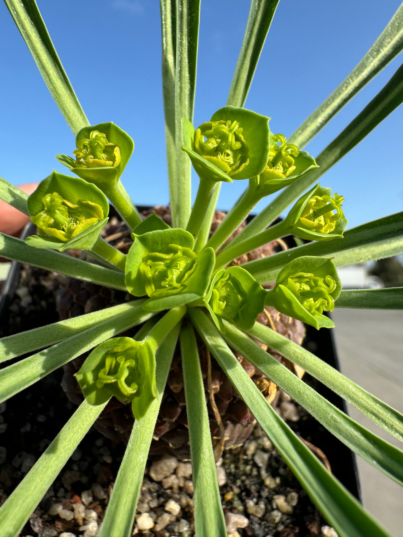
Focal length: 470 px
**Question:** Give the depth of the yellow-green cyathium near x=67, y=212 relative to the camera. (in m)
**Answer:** 0.09

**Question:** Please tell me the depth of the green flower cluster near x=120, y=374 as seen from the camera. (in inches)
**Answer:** 3

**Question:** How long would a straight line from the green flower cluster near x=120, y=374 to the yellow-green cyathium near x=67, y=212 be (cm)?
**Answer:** 3

